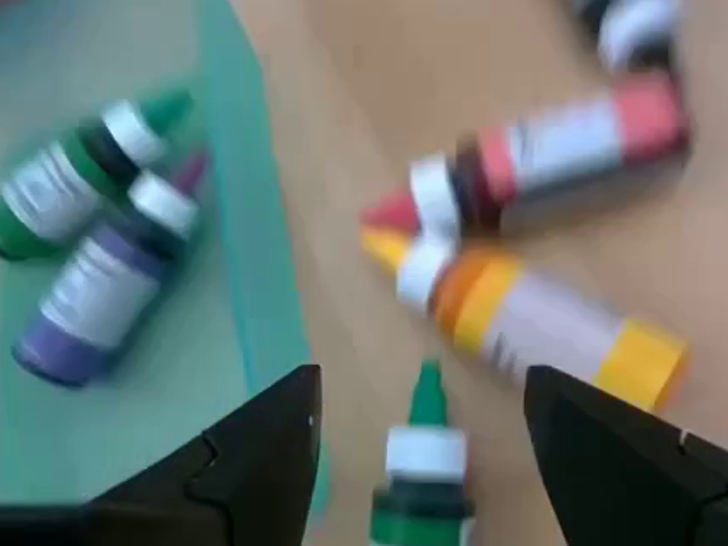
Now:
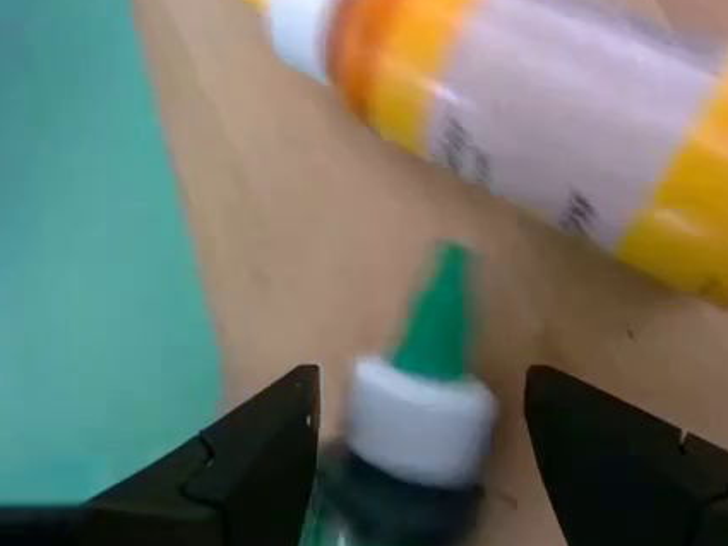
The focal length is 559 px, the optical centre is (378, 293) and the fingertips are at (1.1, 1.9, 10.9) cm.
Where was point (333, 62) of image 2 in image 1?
[433, 305]
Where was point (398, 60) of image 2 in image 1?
[476, 303]
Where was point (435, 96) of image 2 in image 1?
[492, 323]
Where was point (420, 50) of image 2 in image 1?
[489, 299]
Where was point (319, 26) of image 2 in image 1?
[434, 282]
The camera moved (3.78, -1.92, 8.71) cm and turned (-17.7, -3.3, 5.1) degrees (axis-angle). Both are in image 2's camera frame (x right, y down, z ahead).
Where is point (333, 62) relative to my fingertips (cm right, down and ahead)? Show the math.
Match in image 1: (433, 305)
Lens distortion: small
With the camera's turn undone = (433, 305) rotated by (17.7, 3.3, -5.1) degrees = (462, 120)
Shift in x = 462 - 333 = 129 px
Pixels from centre = 462 - 378 = 84 px
Depth = (focal length * move right - pixels from centre * move ahead) / shift = (559 * 3.78 - 84 * 8.71) / 129 = (2113.02 - 731.64) / 129 = 1381.38 / 129 = 10.7 cm
Right of the camera = (x - centre x) * depth / focal length = (333 - 378) * 10.7 / 559 = -0.9 cm
Down from the camera = (y - centre y) * depth / focal length = (62 - 293) * 10.7 / 559 = -4.4 cm
From the fingertips = (right, down, depth) - fingertips = (-0.9, -4.4, 10.7) - (1.1, 1.9, 10.9) = (-2.0, -6.3, -0.2) cm
Between the fingers? no
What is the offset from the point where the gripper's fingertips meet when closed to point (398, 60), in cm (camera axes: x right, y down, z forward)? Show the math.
Match in image 1: (476, 303)
Lens distortion: small
With the camera's turn undone = (476, 303) rotated by (17.7, 3.3, -5.1) degrees = (508, 114)
Shift in x = 508 - 398 = 110 px
Pixels from centre = 508 - 378 = 130 px
Depth = (focal length * move right - pixels from centre * move ahead) / shift = (559 * 3.78 - 130 * 8.71) / 110 = (2113.02 - 1132.3) / 110 = 980.72 / 110 = 8.9 cm
Right of the camera = (x - centre x) * depth / focal length = (398 - 378) * 8.9 / 559 = 0.3 cm
Down from the camera = (y - centre y) * depth / focal length = (60 - 293) * 8.9 / 559 = -3.7 cm
From the fingertips = (right, down, depth) - fingertips = (0.3, -3.7, 8.9) - (1.1, 1.9, 10.9) = (-0.8, -5.6, -2.0) cm
Between the fingers? no
